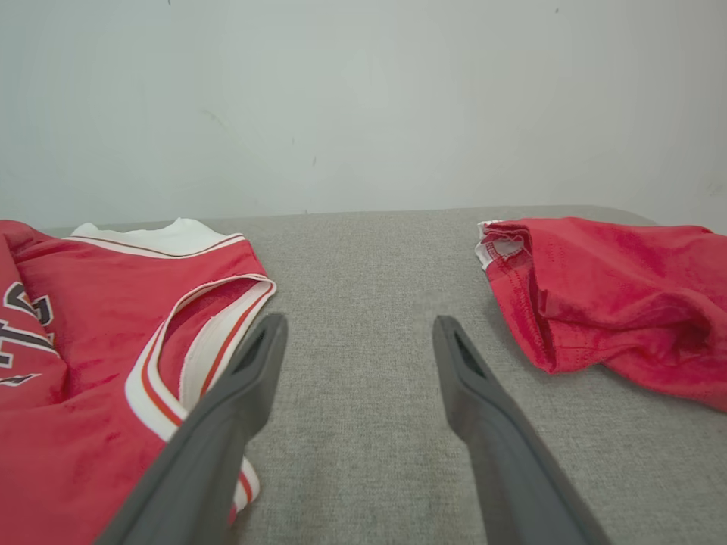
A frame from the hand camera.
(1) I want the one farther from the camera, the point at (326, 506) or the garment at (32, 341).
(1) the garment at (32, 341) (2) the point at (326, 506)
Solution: (1)
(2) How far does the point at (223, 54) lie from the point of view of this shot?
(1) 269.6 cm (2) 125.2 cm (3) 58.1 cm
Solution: (3)
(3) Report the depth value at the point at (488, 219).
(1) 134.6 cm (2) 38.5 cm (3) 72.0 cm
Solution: (2)
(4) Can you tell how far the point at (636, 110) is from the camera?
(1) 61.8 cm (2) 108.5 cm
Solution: (1)
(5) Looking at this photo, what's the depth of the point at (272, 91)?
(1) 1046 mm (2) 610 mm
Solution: (2)
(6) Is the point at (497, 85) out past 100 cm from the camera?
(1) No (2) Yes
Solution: (1)
